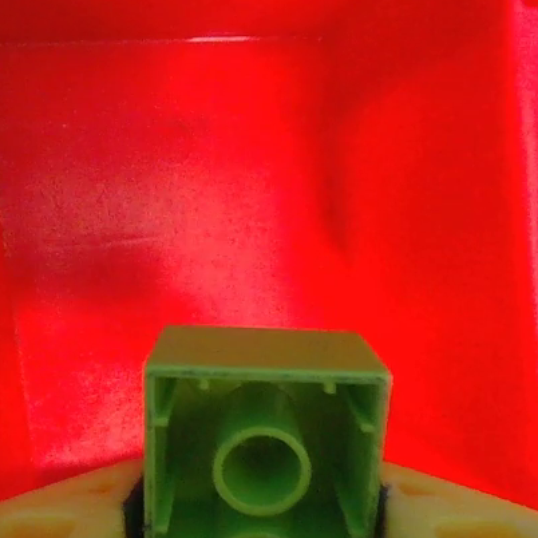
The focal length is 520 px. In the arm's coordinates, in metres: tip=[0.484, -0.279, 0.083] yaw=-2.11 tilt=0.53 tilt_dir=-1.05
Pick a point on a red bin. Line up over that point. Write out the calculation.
Red bin: at (154, 244)
Going straight down, the gripper lands at: (255, 486)
Offset right in the picture ≈ -0.012 m
Offset up in the picture ≈ 0.048 m
Picture right, in the arm's axes = (cos(yaw), sin(yaw)) = (cos(-2.11), sin(-2.11)) = (-0.513, -0.858)
Picture up, in the arm's axes = (-sin(yaw), cos(yaw)) = (0.858, -0.513)
Move = offset right × picture right + offset up × picture up = -0.012 × (-0.513, -0.858) + 0.048 × (0.858, -0.513) = (0.047, -0.014) m
Goal = tip + move = (0.484, -0.279) + (0.047, -0.014) = (0.531, -0.293) m
Distance to move = √(0.047² + (-0.014)²) = 0.049 m
Lined up already (within 0.02 m)? 0.049 ≥ 0.02, so no
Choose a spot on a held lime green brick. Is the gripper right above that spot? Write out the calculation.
Held lime green brick: at (265, 430)
Going straight down, the gripper lands at: (255, 486)
Offset right in the picture ≈ -0.005 m
Offset up in the picture ≈ 0.016 m
Picture right, in the arm's axes = (cos(yaw), sin(yaw)) = (cos(-2.11), sin(-2.11)) = (-0.513, -0.858)
Picture up, in the arm's axes = (-sin(yaw), cos(yaw)) = (0.858, -0.513)
Move = offset right × picture right + offset up × picture up = -0.005 × (-0.513, -0.858) + 0.016 × (0.858, -0.513) = (0.016, -0.004) m
Goal = tip + move = (0.484, -0.279) + (0.016, -0.004) = (0.500, -0.283) m
Distance to move = √(0.016² + (-0.004)²) = 0.016 m
Lined up (within 0.02 m)? 0.016 < 0.02, so yes
